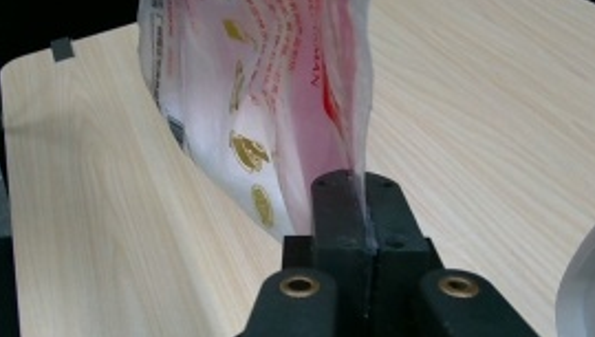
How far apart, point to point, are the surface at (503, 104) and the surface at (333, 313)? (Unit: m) Around 0.385 m
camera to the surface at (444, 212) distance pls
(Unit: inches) Around 13.0 in
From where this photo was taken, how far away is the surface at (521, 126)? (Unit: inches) Around 15.1 in
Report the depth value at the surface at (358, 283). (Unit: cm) Around 8.1 cm
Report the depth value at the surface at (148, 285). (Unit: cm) Around 31.2 cm
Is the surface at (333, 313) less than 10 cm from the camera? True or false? True
